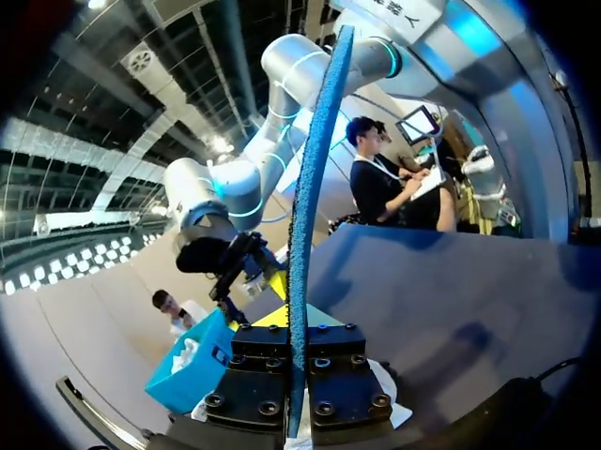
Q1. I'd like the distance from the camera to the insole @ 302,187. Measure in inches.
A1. 2.7 inches

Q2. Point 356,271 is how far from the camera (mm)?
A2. 544 millimetres

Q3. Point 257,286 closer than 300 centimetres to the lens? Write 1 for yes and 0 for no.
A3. 1

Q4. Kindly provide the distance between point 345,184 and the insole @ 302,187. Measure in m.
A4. 2.200 metres

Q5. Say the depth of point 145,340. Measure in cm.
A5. 132.6 centimetres

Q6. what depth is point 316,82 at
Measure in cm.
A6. 28.0 centimetres

